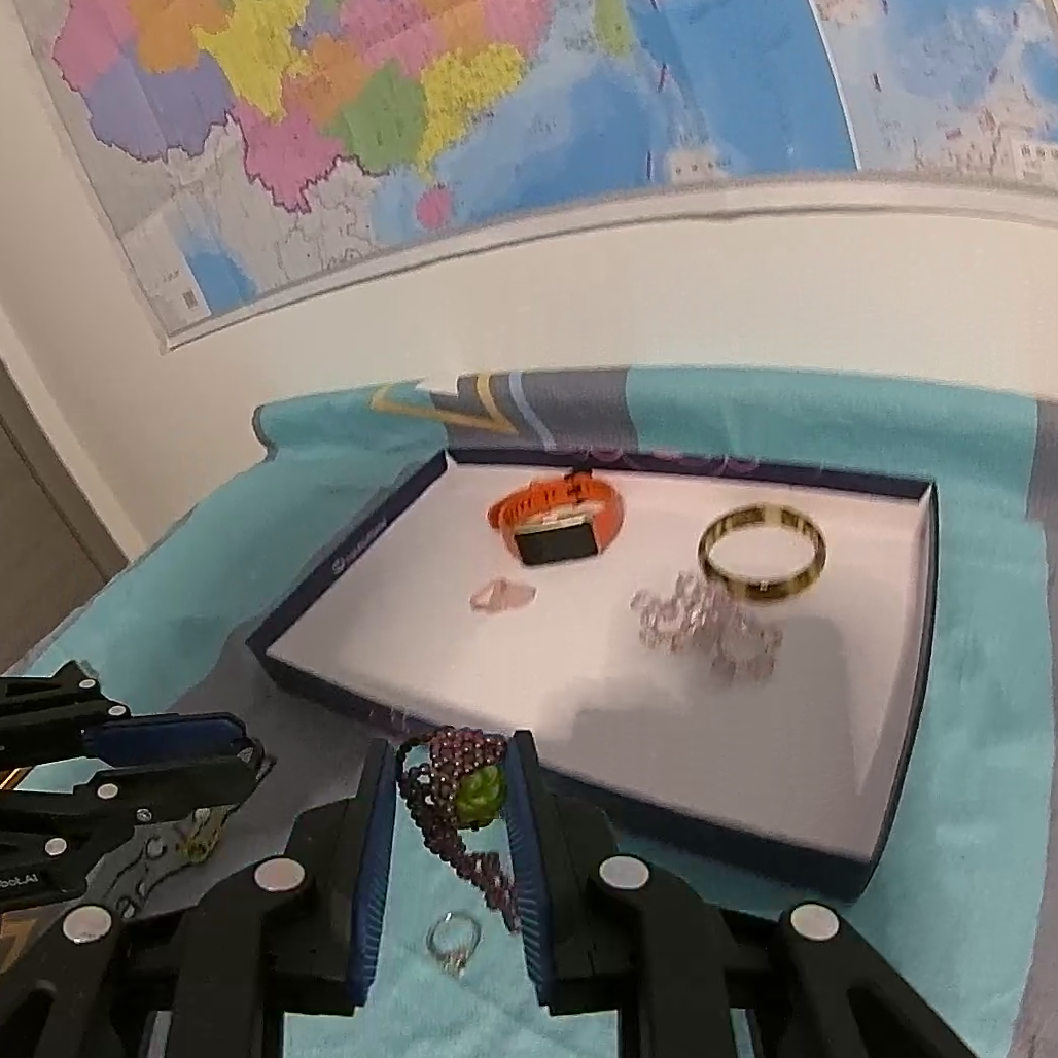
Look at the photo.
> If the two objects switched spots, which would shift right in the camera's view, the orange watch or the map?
the map
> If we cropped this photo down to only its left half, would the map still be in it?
yes
